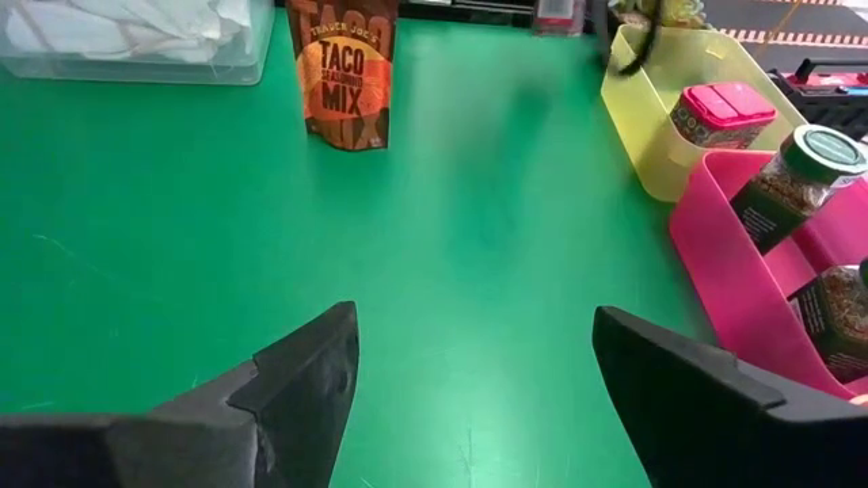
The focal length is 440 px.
how far to the packet located at [342, 29] from the fingertips
(A) 13.8 centimeters (B) 27.5 centimeters
B
how far do the fingers have to go forward to get to the pink box located at [746, 282]
(A) 7.9 centimeters (B) 15.9 centimeters (C) 11.2 centimeters (D) 5.6 centimeters
B
gripper has to go left to reach the red lid located at [727, 103]?
(A) Yes (B) No
B
The gripper needs to line up with the pink box located at [746, 282]; what side-to-side move does that take?
(A) right by 18.6 centimeters (B) left by 18.6 centimeters
A
Where does the red lid located at [727, 103] lie vertically with respect to the gripper's line of approach, according to the wrist camera?
(A) down by 4.1 centimeters (B) up by 4.1 centimeters
B
